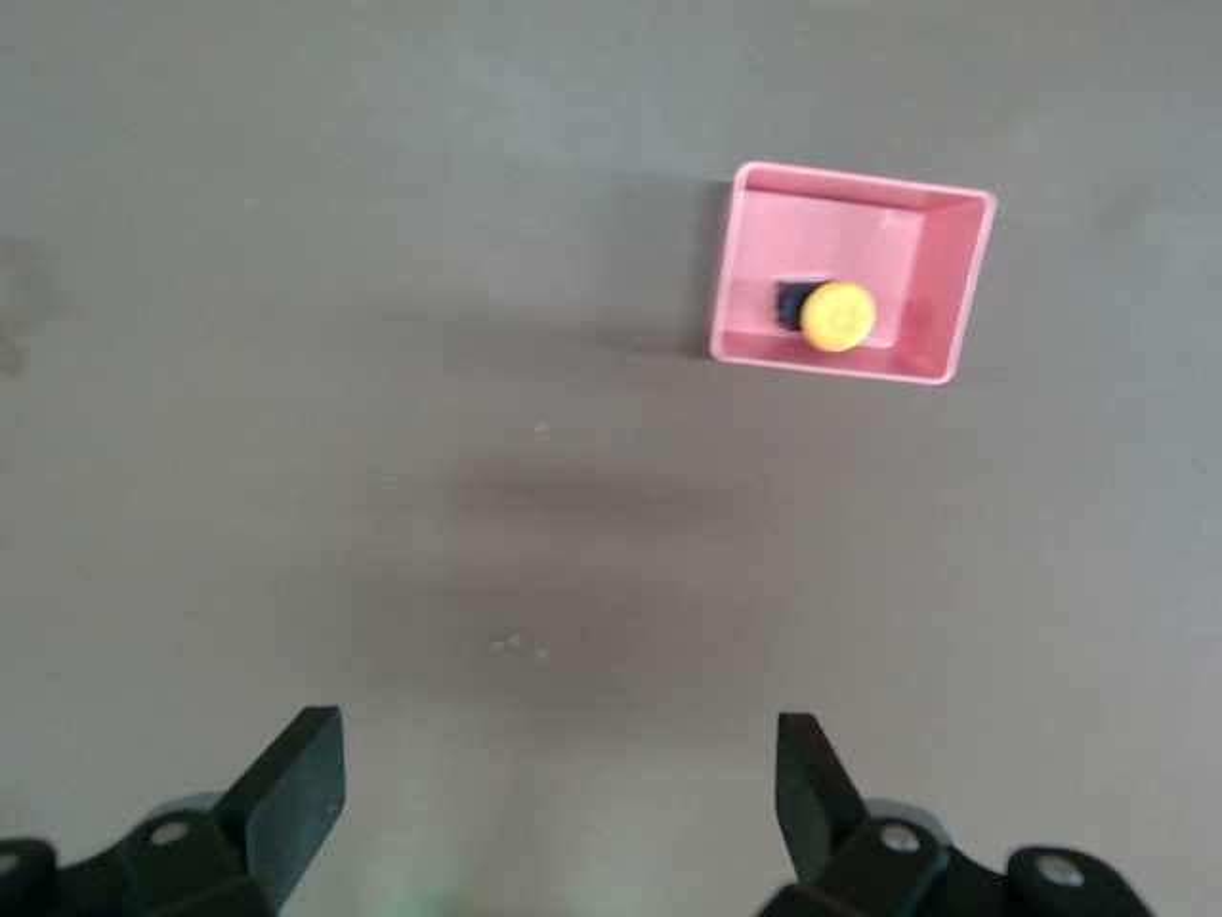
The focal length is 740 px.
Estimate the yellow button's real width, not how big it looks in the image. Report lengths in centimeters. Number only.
4.2
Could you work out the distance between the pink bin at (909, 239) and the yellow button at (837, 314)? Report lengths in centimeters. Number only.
11.3
